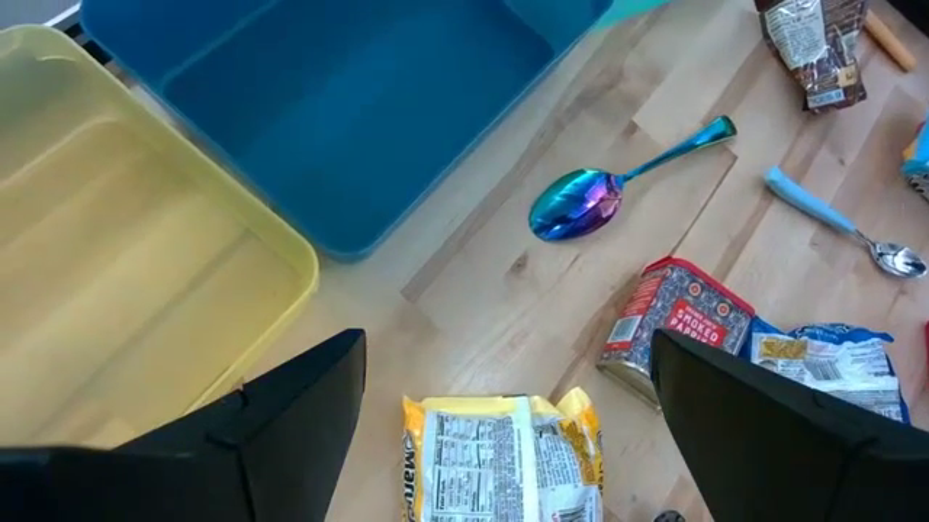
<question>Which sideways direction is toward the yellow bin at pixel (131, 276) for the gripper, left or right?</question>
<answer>left</answer>
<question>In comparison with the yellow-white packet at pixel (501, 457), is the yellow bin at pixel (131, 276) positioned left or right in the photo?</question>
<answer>left</answer>
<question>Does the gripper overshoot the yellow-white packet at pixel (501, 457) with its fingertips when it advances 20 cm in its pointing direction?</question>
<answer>yes</answer>
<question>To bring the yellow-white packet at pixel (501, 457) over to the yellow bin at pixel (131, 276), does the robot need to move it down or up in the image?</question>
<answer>up</answer>
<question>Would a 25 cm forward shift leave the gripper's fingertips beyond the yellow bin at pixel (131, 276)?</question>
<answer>yes</answer>
